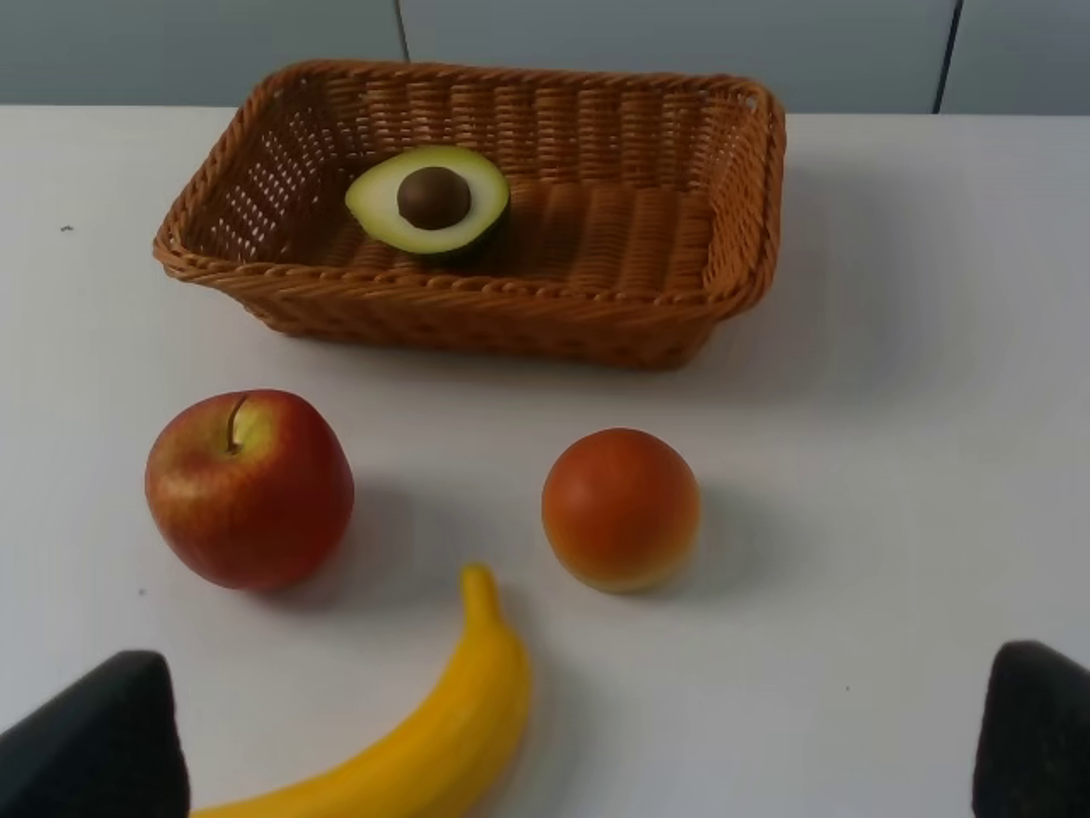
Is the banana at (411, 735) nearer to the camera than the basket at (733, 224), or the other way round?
The banana
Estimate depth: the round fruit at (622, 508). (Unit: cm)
40.3 centimeters
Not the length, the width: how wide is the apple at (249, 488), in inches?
3.0 inches
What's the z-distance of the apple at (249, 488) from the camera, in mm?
394 millimeters
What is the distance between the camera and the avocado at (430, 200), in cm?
54.9 centimeters
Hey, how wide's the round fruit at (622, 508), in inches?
2.5 inches
